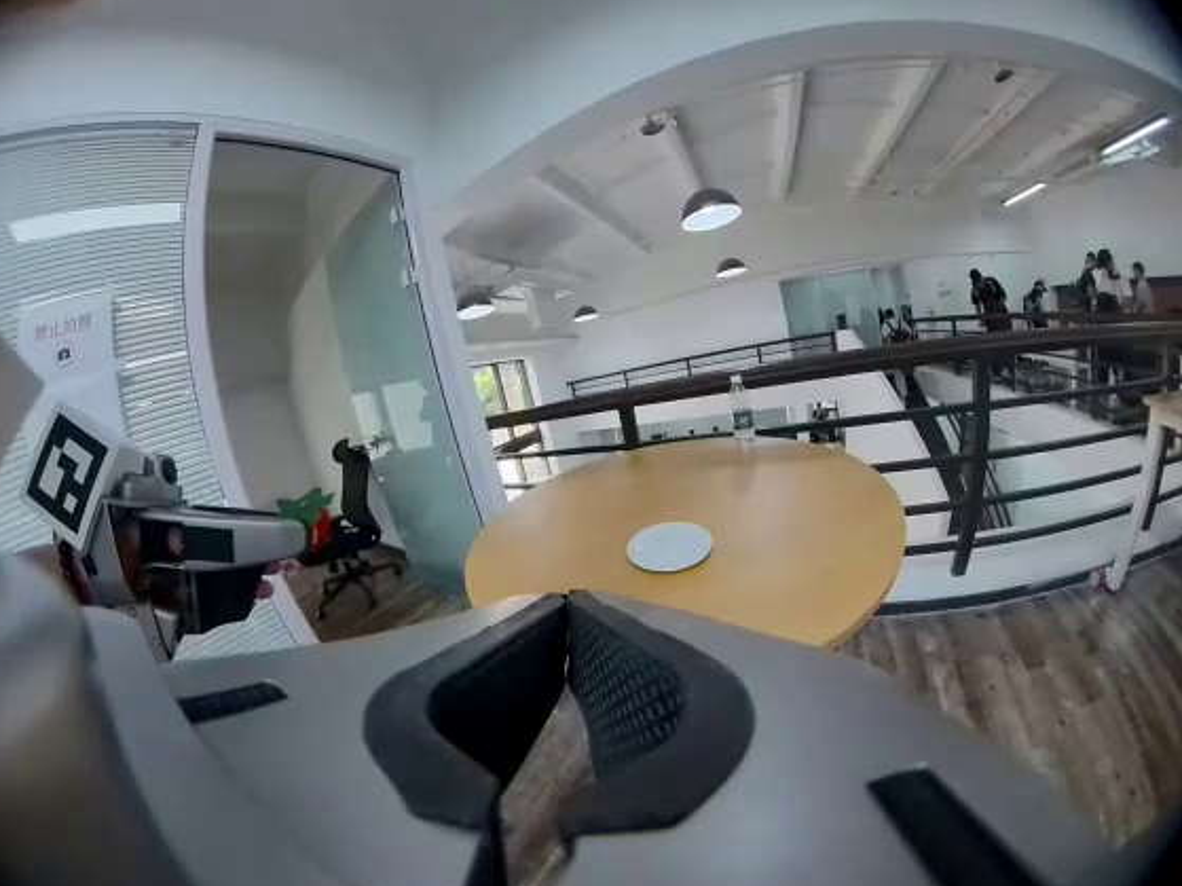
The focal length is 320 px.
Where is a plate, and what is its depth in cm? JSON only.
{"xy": [671, 548], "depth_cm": 55.1}
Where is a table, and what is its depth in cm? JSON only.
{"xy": [808, 502], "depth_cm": 55.8}
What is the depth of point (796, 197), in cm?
443.4
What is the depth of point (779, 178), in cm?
380.6
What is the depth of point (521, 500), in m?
1.006
